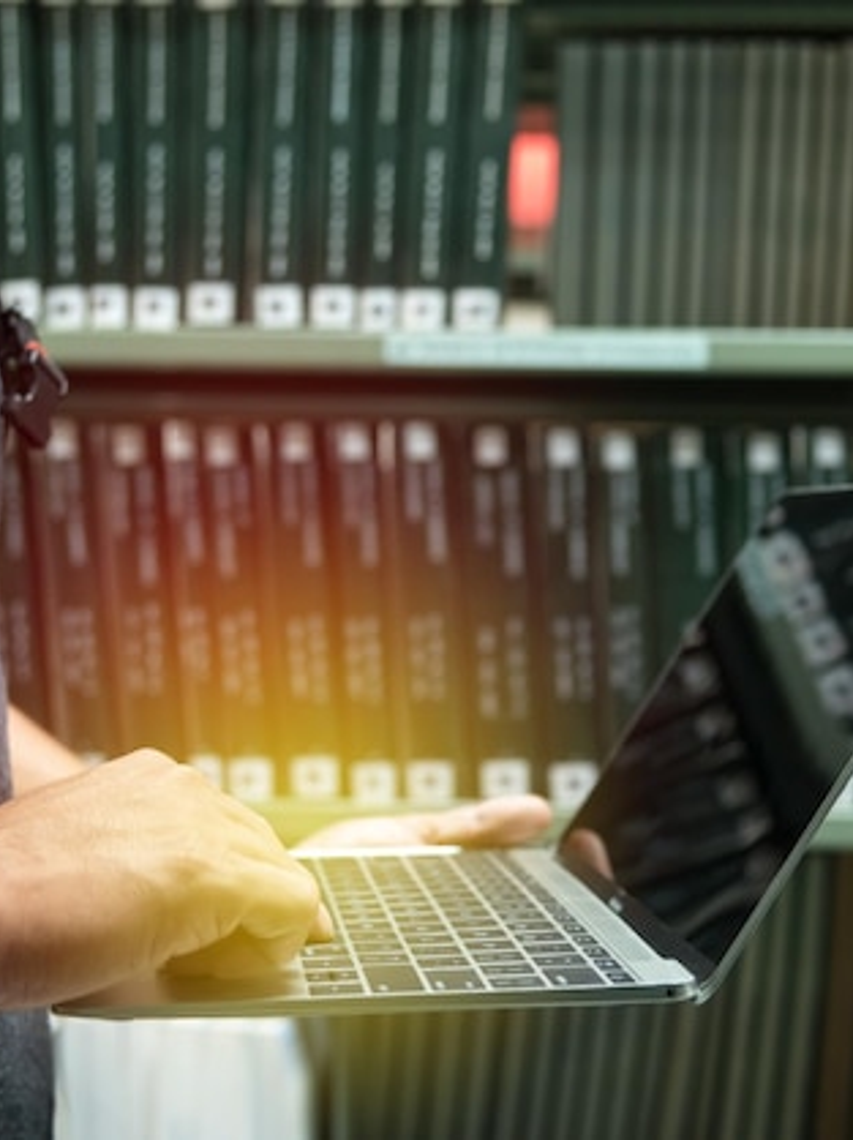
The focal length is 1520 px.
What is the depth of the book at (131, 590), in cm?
141.0
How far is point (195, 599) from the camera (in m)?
1.407
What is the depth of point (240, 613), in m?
1.407
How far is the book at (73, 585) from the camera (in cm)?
140.9
